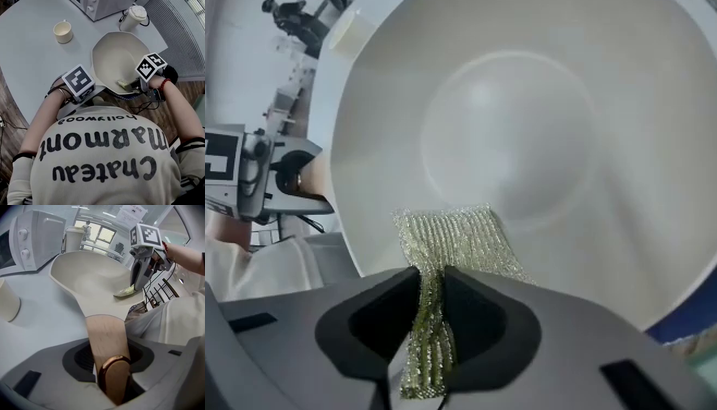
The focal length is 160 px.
Distance of the scrubber at pixel column 456, row 235 from the lens (cm)? No need to be exact.
13 cm

Does pixel column 350, row 86 appear deeper in the image than pixel column 328, row 315?
yep

Camera distance of pixel column 465, row 197 (cm)? No need to be exact.
18 cm

Estimate depth: pixel column 393, row 122. I need it in cm. No need to be exact.
18 cm

how far is it pixel column 390, row 82 to the scrubber at pixel column 456, row 235
I need it in cm. No need to be exact.
20 cm

Estimate how far from the lens pixel column 390, row 82 is. I need it in cm. No need to be exact.
16 cm

Taking 8.6 cm as the threshold, is pixel column 366, row 167 beyond it from the camera?
yep

